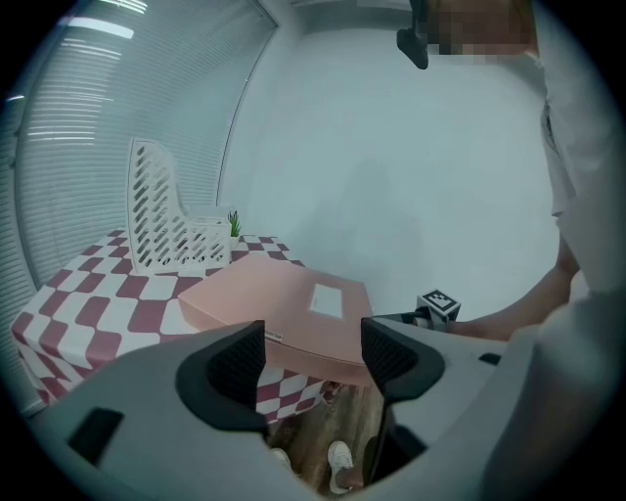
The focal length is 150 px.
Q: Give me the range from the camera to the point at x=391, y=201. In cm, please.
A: About 73.5 centimetres
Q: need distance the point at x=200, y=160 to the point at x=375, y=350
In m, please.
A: About 1.066 metres
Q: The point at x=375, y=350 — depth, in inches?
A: About 2.8 inches
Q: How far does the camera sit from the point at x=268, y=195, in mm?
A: About 1012 millimetres
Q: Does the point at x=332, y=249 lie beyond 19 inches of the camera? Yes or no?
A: Yes
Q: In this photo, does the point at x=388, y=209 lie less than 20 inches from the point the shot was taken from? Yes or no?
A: No
